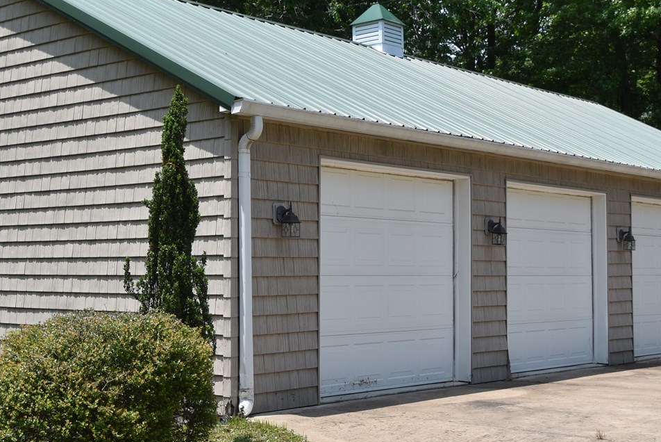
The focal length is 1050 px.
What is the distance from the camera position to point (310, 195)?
9530 mm

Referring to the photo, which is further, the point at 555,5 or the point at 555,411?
the point at 555,5

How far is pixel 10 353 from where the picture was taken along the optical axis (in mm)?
6518

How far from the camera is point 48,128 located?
35.3 feet

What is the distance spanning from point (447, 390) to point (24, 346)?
5.39m

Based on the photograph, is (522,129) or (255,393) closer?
(255,393)

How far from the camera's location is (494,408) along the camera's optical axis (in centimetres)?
954

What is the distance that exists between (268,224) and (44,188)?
9.75 ft

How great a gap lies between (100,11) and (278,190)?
3.02 meters

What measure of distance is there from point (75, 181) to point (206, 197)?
202 cm

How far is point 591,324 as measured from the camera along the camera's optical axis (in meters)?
13.8

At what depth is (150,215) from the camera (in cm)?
871

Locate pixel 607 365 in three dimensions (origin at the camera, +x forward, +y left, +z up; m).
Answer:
(13.90, -3.61, -1.87)

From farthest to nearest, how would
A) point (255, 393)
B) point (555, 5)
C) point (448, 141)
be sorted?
point (555, 5), point (448, 141), point (255, 393)

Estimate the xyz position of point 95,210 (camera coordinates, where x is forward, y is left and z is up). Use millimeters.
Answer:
(10154, 2297, 98)

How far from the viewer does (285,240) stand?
9243 mm

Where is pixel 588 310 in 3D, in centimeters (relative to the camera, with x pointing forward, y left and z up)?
(1378, -334, -115)

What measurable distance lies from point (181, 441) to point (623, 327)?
9134 mm

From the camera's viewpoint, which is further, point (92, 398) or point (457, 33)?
point (457, 33)

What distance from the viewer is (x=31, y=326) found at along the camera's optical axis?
6895 mm

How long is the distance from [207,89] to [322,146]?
1.36 metres

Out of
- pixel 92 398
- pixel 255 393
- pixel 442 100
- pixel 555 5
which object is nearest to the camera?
pixel 92 398

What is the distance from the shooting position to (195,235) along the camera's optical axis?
29.8 feet
